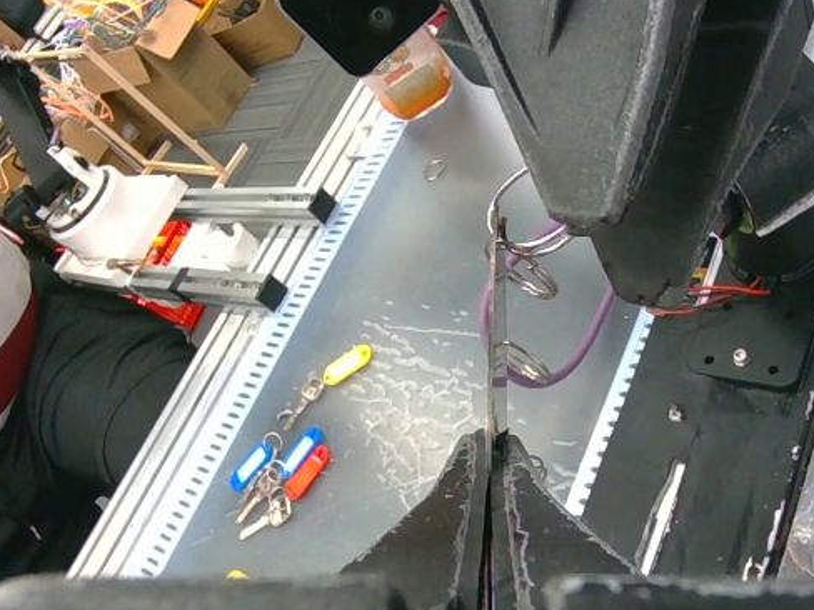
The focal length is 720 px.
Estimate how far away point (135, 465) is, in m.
0.695
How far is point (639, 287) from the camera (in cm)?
14.4
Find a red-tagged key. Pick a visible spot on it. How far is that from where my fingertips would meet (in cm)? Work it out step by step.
Where the fingertips would meet: at (490, 448), depth ≈ 15.0 cm
Red-tagged key: at (297, 485), depth ≈ 57.1 cm
Ahead = object depth − fingertip depth = 57.1 − 15.0 = 42.1 cm
Right of the fingertips ≈ -15.8 cm
Down from the fingertips ≈ 7.7 cm
Straight-line distance = √(ahead² + right² + down²) = √(42.1² + (-15.8)² + 7.7²) = 45.6 cm
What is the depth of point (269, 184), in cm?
243.4
